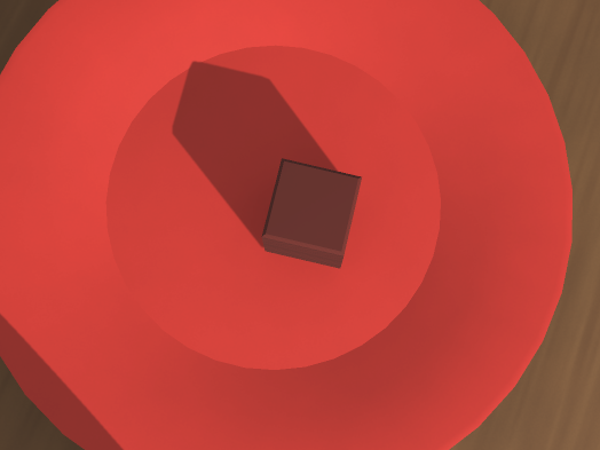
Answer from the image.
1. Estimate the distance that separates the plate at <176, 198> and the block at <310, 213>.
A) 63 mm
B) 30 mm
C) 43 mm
A)
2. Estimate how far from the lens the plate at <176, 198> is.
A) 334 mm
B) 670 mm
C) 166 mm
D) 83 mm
A)
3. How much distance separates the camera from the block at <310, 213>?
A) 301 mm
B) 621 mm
A)
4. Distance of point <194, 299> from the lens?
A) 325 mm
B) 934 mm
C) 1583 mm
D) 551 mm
A)
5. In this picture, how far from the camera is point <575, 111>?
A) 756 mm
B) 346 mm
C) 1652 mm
B)
